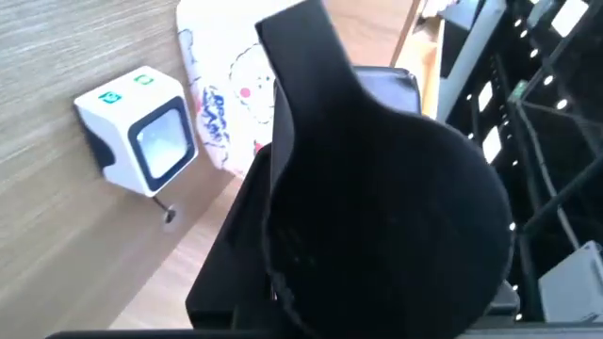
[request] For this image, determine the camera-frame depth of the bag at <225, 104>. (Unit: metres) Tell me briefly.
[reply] It's roughly 0.420 metres from the lens.
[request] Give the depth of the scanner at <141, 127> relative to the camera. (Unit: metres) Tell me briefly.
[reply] Roughly 0.291 metres from the viewpoint.
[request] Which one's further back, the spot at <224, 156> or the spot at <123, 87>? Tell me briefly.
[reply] The spot at <224, 156> is the more distant one.
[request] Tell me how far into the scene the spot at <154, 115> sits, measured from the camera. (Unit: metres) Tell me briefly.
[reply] Somewhere near 0.299 metres.
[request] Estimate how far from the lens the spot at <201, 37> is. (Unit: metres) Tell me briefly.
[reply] Close to 0.360 metres.
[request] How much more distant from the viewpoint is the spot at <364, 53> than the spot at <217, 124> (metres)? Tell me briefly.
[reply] by 0.365 metres
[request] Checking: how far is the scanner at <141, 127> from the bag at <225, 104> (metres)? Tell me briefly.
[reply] It comes to 0.145 metres.
